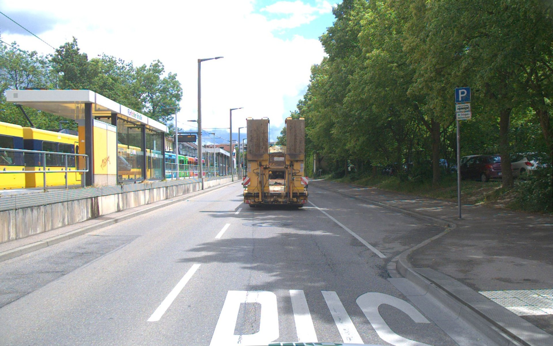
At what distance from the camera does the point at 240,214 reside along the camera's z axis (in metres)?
17.0

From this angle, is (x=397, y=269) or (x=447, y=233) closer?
(x=397, y=269)

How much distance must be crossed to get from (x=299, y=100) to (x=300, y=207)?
48724 millimetres

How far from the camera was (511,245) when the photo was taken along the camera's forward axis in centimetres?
868

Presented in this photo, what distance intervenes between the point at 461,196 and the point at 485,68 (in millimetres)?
9415

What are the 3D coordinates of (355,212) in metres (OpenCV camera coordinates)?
(2.82, 1.53, 17.63)

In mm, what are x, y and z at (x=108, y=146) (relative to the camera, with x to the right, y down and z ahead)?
(-5501, -737, 14802)

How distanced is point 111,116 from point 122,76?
164ft

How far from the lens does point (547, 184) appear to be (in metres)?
14.0

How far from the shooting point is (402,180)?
32452mm

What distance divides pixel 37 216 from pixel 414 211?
1206 centimetres

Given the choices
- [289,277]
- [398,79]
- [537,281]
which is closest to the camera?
[537,281]

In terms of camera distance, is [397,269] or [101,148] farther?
[101,148]

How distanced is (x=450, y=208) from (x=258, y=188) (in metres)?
7.20

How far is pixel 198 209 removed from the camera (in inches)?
734

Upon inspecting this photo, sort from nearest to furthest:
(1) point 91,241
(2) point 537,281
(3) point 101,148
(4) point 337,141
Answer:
(2) point 537,281 → (1) point 91,241 → (3) point 101,148 → (4) point 337,141

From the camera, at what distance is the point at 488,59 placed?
12607 millimetres

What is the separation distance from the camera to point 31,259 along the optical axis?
26.6 feet

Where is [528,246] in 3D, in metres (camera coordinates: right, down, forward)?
(4.55, 1.33, 8.56)

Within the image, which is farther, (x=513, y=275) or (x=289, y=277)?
(x=289, y=277)

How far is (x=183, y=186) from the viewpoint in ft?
89.1

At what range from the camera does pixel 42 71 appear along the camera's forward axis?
60.4m

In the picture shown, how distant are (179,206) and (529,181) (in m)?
13.5
